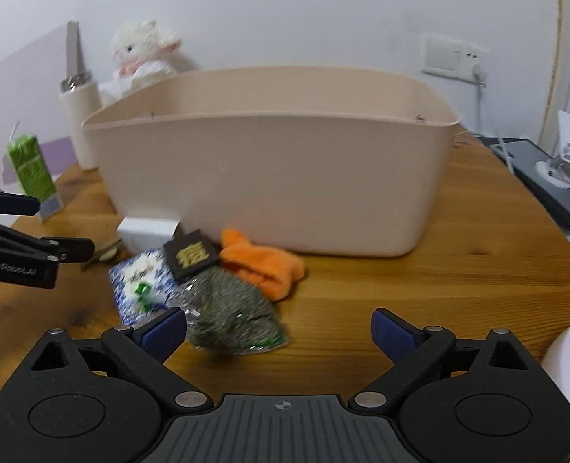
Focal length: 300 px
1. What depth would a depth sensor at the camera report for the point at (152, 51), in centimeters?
roughly 47.4 centimetres
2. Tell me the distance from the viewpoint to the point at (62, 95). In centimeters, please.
roughly 32.9 centimetres
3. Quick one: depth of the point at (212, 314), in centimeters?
roughly 17.1 centimetres
